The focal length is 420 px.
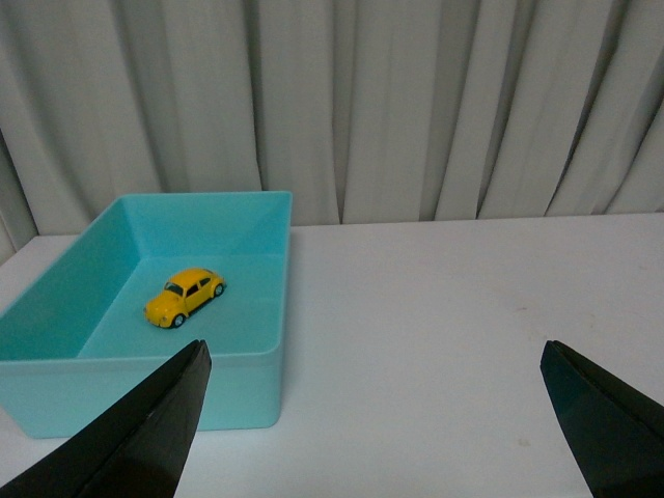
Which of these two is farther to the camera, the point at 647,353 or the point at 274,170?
the point at 274,170

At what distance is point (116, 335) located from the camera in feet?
1.514

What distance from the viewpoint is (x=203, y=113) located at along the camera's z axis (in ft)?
1.786

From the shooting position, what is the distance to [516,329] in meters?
0.483

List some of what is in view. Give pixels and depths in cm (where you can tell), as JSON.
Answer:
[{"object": "yellow beetle toy", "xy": [184, 296], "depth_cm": 45.6}, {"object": "turquoise box", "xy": [243, 386]}]

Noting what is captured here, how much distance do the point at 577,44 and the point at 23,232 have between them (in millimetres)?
828

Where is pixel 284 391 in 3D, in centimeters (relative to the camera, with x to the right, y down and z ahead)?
(-4.5, 13.3, 40.1)

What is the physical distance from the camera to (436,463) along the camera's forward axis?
1.122ft

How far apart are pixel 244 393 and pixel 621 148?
0.648 m

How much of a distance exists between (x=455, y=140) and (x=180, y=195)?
0.394 metres

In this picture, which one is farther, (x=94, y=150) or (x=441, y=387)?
(x=94, y=150)

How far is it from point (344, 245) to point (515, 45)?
1.196 feet

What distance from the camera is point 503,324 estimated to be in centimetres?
49.0

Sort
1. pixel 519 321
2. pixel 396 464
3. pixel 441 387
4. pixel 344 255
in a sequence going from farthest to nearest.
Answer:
pixel 344 255
pixel 519 321
pixel 441 387
pixel 396 464

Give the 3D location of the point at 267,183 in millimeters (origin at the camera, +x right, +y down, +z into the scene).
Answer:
(-95, -106, 609)

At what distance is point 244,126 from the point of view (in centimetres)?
55.3

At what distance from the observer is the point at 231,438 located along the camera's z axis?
0.358 meters

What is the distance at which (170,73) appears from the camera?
1.724 feet
